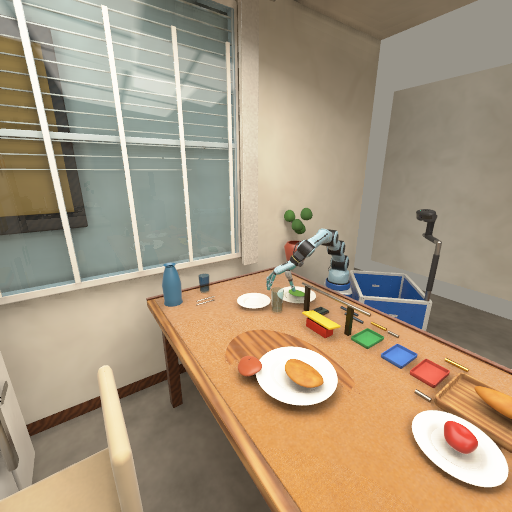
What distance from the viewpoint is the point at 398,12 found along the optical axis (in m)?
2.033

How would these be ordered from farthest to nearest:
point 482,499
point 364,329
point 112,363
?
point 112,363
point 364,329
point 482,499

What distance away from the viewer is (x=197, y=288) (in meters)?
1.814

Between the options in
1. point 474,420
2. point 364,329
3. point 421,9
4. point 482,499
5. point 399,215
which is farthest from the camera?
point 399,215

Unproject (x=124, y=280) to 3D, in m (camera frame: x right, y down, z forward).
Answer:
(-0.816, 0.152, 1.659)

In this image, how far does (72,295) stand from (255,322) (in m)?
1.102

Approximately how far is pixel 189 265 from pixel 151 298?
34.7cm

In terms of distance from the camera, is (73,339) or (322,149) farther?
(322,149)

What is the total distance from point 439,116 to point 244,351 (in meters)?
4.232

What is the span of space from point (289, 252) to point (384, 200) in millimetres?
3020

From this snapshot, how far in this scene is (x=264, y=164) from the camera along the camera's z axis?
2.096 m

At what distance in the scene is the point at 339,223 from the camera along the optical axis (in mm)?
2792

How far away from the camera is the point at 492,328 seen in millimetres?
2764

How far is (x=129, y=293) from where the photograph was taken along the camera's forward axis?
176.1 cm

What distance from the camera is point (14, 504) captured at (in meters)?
0.891

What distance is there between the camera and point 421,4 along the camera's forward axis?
1.935m

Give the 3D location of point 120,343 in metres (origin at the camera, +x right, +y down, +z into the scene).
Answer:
(-0.918, 0.593, 1.811)

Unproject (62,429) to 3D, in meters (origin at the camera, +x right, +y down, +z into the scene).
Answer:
(-1.217, 1.091, 1.681)

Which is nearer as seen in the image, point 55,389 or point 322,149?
point 55,389

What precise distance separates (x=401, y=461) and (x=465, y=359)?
63.6 centimetres

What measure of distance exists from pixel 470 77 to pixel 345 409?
4327 mm

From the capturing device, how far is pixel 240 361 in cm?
105.5

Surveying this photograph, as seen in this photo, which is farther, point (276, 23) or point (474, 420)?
point (276, 23)
